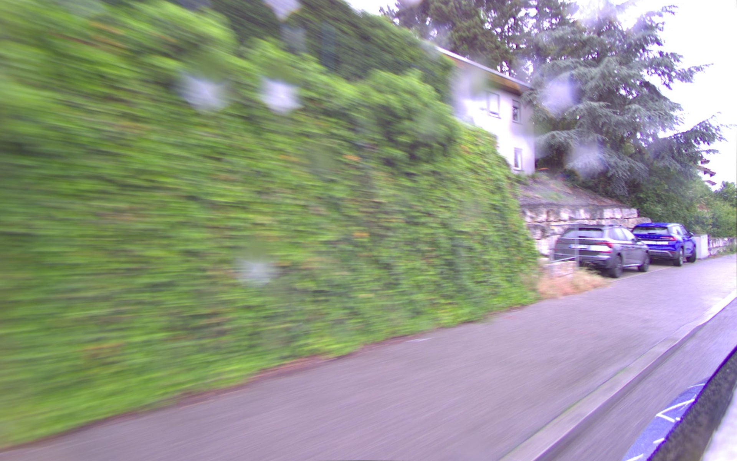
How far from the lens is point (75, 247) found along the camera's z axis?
3.05 metres

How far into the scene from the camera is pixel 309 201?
461 centimetres

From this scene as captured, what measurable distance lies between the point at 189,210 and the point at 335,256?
177 centimetres

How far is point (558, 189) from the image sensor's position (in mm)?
17298

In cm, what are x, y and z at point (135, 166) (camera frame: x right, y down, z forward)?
(-205, -51, 343)

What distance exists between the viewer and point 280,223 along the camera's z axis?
170 inches

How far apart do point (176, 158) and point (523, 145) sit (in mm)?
23041

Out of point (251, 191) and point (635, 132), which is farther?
point (635, 132)

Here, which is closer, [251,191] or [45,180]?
[45,180]

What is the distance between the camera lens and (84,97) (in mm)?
3343

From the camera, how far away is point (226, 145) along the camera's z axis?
4138 millimetres

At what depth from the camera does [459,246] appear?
6.19m

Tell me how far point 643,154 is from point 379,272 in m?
20.7

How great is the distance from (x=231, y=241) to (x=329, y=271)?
3.87 ft

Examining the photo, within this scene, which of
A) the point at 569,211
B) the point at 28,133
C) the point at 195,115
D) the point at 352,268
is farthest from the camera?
the point at 569,211

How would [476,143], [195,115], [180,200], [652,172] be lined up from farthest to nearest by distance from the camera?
1. [652,172]
2. [476,143]
3. [195,115]
4. [180,200]

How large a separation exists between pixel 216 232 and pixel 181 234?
367 mm

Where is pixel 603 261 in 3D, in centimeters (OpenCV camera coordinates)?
(683, 96, 1083)

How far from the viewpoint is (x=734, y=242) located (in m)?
24.0

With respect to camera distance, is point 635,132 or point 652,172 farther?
point 652,172

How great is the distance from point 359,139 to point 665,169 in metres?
23.5

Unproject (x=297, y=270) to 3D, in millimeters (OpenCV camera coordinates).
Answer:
(-742, 480, 4284)

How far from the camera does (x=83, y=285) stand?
9.82 ft
